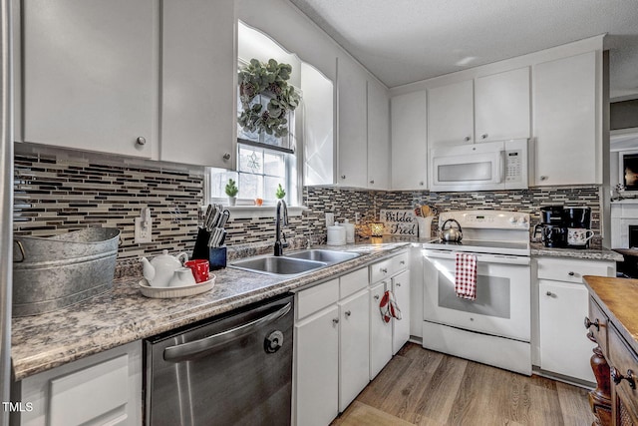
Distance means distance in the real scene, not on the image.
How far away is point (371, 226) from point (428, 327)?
1.03m

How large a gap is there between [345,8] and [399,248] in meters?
1.72

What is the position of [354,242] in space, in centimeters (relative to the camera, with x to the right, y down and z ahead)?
(31, 26, 269)

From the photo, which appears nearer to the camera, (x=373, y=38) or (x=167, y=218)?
(x=167, y=218)

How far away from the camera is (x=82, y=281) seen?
94 cm

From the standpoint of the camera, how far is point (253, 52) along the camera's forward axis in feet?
6.78

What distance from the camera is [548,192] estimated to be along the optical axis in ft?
8.80

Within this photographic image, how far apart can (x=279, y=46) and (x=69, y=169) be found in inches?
48.5

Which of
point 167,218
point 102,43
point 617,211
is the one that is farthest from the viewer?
point 617,211

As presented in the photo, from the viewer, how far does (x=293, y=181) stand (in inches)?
95.7

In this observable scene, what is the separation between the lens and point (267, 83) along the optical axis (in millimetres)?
1881

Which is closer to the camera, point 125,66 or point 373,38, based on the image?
point 125,66

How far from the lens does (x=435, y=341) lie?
2.58m

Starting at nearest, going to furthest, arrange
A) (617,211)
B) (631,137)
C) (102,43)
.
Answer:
(102,43)
(631,137)
(617,211)

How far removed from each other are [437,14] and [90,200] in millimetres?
2209

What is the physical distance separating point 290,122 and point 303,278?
144 centimetres

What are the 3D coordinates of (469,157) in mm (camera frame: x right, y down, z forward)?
(1324, -492, 2727)

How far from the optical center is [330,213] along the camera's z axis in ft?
8.95

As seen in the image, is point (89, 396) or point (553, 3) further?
point (553, 3)

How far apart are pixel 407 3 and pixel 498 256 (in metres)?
1.84

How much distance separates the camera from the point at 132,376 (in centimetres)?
82

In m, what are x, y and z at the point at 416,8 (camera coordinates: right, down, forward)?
(0.61, -1.27, 1.93)

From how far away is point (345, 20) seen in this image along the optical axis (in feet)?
6.78
